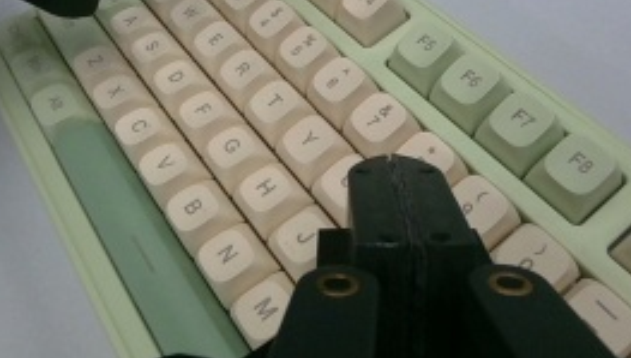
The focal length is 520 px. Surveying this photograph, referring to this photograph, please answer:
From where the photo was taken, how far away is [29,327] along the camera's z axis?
17.2 cm

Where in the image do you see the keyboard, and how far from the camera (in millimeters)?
(521, 123), 136 millimeters

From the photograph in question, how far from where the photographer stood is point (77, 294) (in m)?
0.175

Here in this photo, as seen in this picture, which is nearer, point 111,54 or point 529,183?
point 529,183

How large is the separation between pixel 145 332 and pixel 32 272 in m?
0.066

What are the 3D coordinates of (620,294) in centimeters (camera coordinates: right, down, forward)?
(7.1, 2.7, 11.8)

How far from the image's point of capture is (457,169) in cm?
13.6

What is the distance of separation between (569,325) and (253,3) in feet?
0.510

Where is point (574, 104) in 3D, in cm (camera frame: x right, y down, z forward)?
(9.3, -2.7, 18.0)

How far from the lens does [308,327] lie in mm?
63

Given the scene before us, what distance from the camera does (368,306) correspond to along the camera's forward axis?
67mm

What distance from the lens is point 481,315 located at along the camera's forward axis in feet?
0.216

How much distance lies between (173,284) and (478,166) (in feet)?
0.287

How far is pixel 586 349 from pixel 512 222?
0.072 m

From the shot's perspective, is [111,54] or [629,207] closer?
[629,207]

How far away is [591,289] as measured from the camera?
0.114 m

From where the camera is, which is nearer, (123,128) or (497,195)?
(497,195)

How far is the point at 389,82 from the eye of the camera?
161 millimetres
